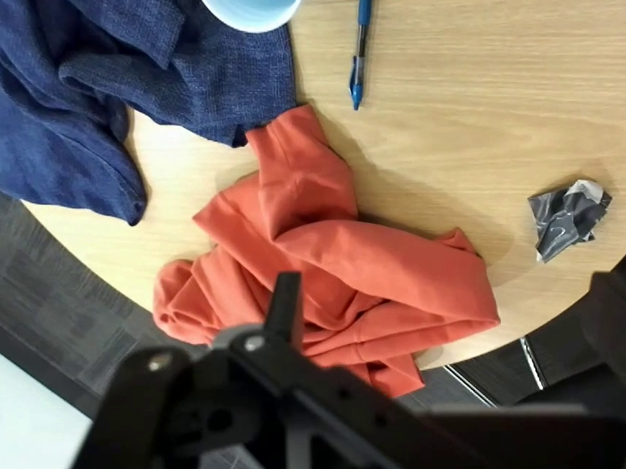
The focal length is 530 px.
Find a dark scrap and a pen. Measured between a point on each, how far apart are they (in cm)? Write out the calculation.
Dark scrap: at (568, 217), depth ≈ 51.6 cm
Pen: at (361, 39), depth ≈ 50.6 cm
Offset in the image plane ≈ 26.6 cm
Depth offset = 51.6 − 50.6 = 1.0 cm
Distance = √(offset in the image plane² + depth offset²) = √(26.6² + 1.0²) = 26.6 cm
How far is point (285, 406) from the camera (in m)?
0.10
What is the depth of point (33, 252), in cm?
234.6
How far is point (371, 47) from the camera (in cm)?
51.5
